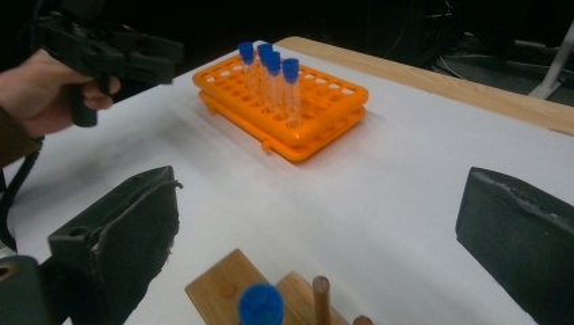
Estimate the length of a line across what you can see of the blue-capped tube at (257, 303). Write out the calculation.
True size ≈ 1.6 cm
Edges: (238, 303), (283, 303)
Size in pixels = 283 - 238 = 45 px
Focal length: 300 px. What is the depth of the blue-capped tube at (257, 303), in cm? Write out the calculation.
Distance from the camera = focal length · true size / size in pixels = 300 · 1.6 / 45 = 10.7 cm
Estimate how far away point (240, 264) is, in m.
0.16
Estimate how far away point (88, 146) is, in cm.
42.5
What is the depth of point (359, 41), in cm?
159.3
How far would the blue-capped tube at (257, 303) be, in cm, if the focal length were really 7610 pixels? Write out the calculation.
Distance from the camera = focal length · true size / size in pixels = 7610 · 1.6 / 45 = 270.6 cm
